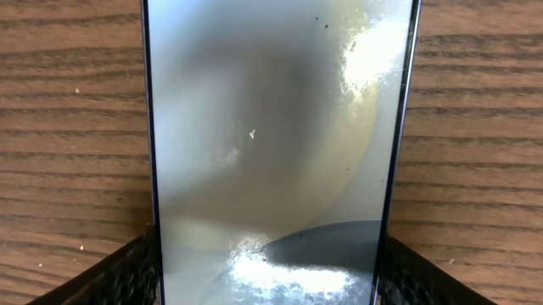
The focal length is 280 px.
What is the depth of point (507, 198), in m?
0.09
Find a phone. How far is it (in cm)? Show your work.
Position in the image: (271, 127)
Endpoints: (152, 152), (398, 152)
Span in the image = 398 - 152 = 246 px
Real span ≈ 8.0 cm
Distance from the camera = focal length · real span / span in the image = 280 · 8.0 / 246 = 9.1 cm
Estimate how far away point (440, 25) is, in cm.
8.0
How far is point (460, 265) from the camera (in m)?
0.10
